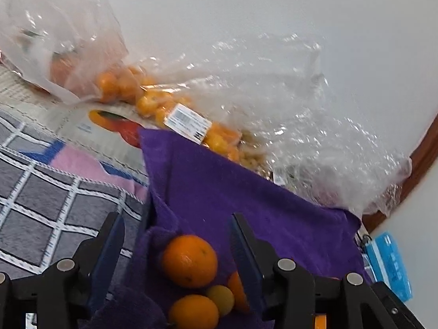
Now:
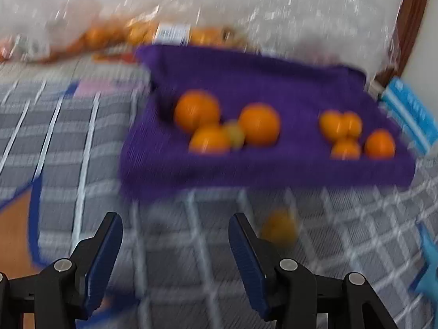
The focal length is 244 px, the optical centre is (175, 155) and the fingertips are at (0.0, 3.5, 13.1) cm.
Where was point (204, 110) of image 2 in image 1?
[199, 264]
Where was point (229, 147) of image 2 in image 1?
[214, 320]
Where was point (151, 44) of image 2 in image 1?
[161, 127]
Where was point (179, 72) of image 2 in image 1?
[183, 185]
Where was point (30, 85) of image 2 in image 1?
[7, 118]
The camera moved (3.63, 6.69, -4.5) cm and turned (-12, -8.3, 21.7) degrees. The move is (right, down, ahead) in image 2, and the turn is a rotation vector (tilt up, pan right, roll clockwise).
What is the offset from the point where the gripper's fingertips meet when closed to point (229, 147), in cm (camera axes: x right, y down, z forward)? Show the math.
Same point in image 1: (214, 320)
Lens distortion: too large to triangulate
Depth by eye ≈ 18.6 cm
Right of the camera = (x − centre x) × depth / focal length = (229 − 175) × 18.6 / 244 = 4.1 cm
Down from the camera = (y − centre y) × depth / focal length = (147 − 155) × 18.6 / 244 = -0.6 cm
Offset = (right, down, depth) − fingertips = (4.1, -0.6, 18.6) − (0.0, 3.5, 13.1) = (4.1, -4.1, 5.5) cm
Would the fingertips close on that exact spot? no
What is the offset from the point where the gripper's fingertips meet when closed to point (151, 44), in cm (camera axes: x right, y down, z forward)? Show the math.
Same point in image 1: (161, 127)
Lens distortion: too large to triangulate
Depth by eye ≈ 28.8 cm
Right of the camera ≈ -3.1 cm
Down from the camera ≈ -14.1 cm
Offset = (right, down, depth) − fingertips = (-3.1, -14.1, 28.8) − (0.0, 3.5, 13.1) = (-3.1, -17.6, 15.7) cm
Would the fingertips close on that exact spot? no
